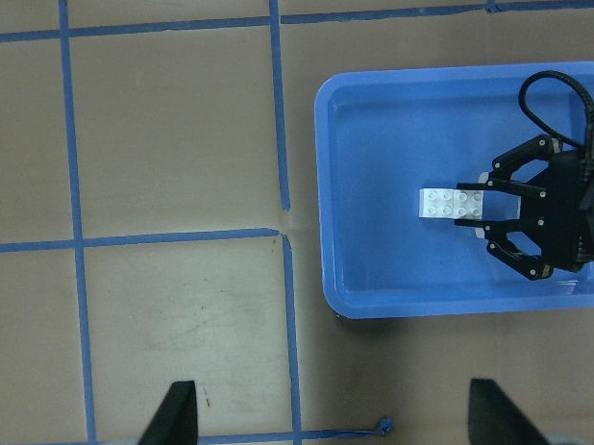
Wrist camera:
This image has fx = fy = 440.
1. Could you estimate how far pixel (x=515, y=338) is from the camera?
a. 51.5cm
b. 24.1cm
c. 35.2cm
a
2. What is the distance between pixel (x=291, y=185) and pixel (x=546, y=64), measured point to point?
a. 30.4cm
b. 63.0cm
a
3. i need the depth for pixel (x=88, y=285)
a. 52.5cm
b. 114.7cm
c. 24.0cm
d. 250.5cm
a
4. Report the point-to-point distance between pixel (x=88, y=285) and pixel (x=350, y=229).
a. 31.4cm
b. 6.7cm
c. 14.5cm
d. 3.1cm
a
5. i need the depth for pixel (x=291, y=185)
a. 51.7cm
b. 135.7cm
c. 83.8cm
a
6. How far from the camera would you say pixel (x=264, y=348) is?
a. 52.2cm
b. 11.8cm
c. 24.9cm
a
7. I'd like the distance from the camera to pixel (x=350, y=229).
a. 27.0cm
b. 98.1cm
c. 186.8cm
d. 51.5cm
d
